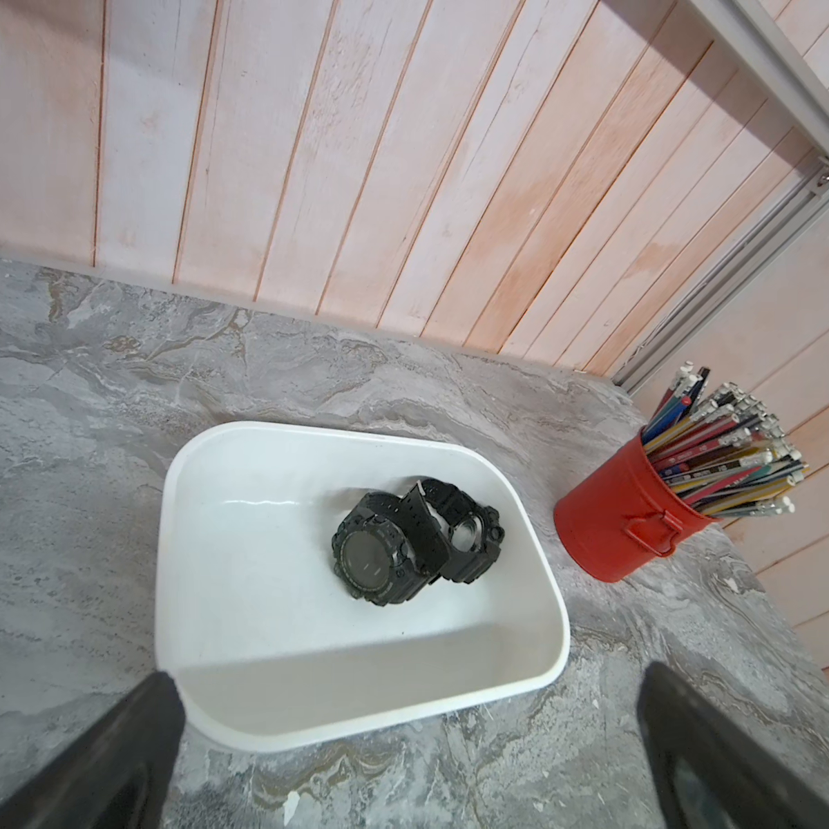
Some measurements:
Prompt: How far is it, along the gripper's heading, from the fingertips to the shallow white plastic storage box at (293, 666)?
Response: 4.6 in

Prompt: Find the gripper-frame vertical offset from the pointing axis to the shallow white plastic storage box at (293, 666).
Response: down 5.8 in

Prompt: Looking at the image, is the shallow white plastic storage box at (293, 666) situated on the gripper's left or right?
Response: left

